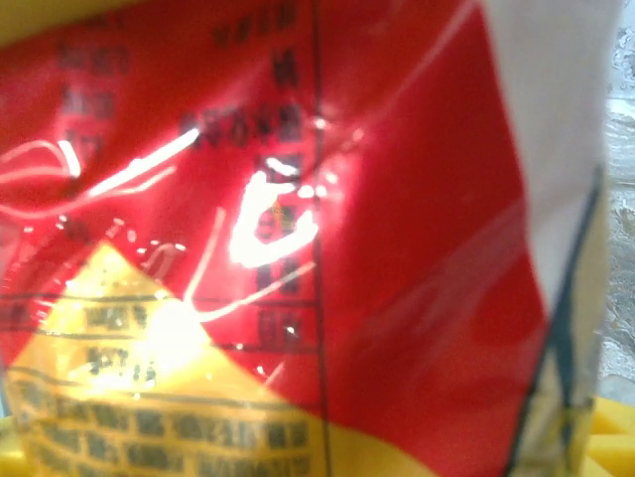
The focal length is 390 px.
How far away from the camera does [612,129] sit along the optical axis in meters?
0.406

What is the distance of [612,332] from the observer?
0.283 meters

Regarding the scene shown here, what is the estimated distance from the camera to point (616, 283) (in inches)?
11.99

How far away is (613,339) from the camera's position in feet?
0.919
